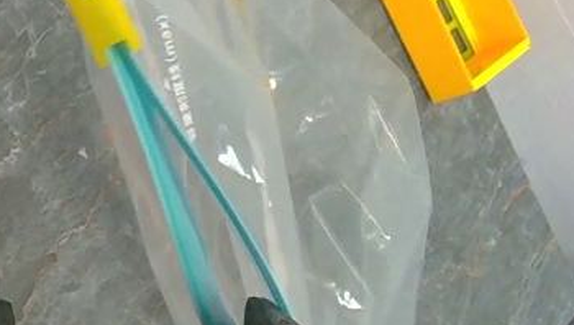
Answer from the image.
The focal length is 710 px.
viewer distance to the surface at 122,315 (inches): 12.9
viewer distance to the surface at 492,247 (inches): 19.5
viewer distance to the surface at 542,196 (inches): 22.9
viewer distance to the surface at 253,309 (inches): 5.4
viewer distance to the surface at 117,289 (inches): 12.9
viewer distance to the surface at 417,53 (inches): 18.4
